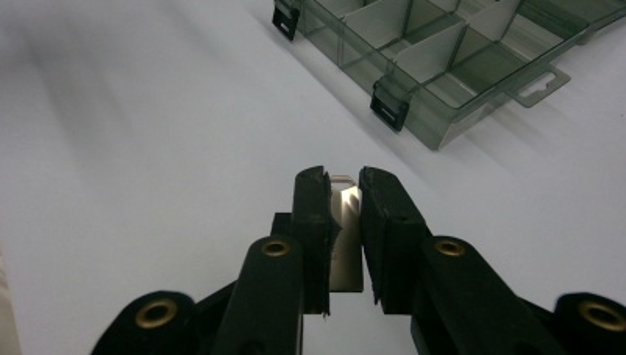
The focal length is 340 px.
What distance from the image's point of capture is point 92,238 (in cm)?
18.8

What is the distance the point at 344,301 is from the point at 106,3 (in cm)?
32.9

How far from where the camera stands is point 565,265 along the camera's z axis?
0.177 m

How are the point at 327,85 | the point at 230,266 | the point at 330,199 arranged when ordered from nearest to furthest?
1. the point at 330,199
2. the point at 230,266
3. the point at 327,85

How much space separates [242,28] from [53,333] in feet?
0.797

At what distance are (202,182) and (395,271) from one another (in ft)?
0.519

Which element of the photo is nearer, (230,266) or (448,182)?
(230,266)

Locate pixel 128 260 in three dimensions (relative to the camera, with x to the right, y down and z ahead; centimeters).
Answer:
(-9.9, 4.4, 18.2)

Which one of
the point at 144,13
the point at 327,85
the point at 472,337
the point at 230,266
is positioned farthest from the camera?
the point at 144,13

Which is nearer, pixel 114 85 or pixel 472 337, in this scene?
pixel 472 337

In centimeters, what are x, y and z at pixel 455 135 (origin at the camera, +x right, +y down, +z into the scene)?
(8.9, -2.7, 21.2)

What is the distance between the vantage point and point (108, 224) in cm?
19.3

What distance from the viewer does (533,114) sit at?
23.1cm

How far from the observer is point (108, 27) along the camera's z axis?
289 mm

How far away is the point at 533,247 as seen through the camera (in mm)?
182

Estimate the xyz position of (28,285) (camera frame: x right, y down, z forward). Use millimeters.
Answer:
(-147, 56, 176)

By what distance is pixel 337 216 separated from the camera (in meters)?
0.092

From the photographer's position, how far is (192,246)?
185 millimetres

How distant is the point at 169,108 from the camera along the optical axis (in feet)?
0.783

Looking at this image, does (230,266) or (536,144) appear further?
(536,144)

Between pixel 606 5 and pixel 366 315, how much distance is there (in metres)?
0.331

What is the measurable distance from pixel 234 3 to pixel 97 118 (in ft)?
0.512
